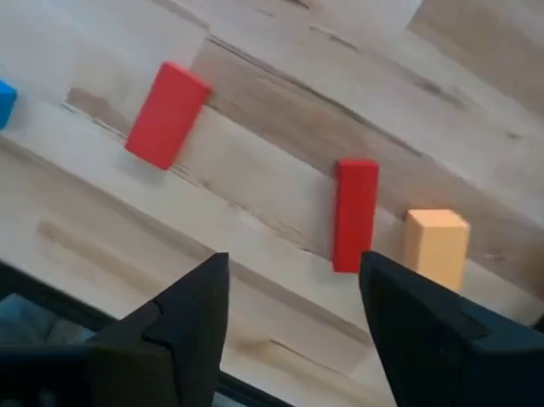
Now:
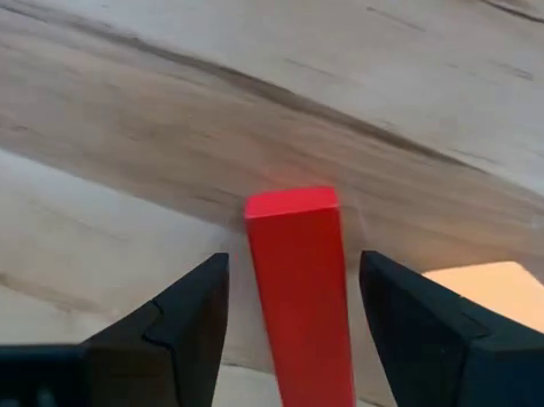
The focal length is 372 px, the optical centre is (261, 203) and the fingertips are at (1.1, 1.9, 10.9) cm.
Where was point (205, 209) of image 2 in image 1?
[316, 163]
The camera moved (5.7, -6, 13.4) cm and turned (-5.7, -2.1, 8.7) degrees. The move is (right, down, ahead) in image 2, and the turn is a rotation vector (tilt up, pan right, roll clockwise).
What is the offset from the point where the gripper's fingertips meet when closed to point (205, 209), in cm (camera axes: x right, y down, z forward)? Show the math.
Match in image 1: (316, 163)
Lens distortion: small
With the camera's turn undone = (316, 163) rotated by (5.7, 2.1, -8.7) degrees = (321, 116)
Disparity in x = 321 - 205 = 116 px
Pixels from centre = 321 - 261 = 60 px
Depth = (focal length * move right - pixels from centre * move ahead) / disparity = (372 * 5.7 - 60 * 13.4) / 116 = (2120.4 - 804) / 116 = 1316.4 / 116 = 11.3 cm
Right of the camera = (x - centre x) * depth / focal length = (205 - 261) * 11.3 / 372 = -1.7 cm
Down from the camera = (y - centre y) * depth / focal length = (209 - 203) * 11.3 / 372 = 0.2 cm
From the fingertips = (right, down, depth) - fingertips = (-1.7, 0.2, 11.3) - (1.1, 1.9, 10.9) = (-2.8, -1.7, 0.4) cm
Would closing now pinch that exact spot? maybe
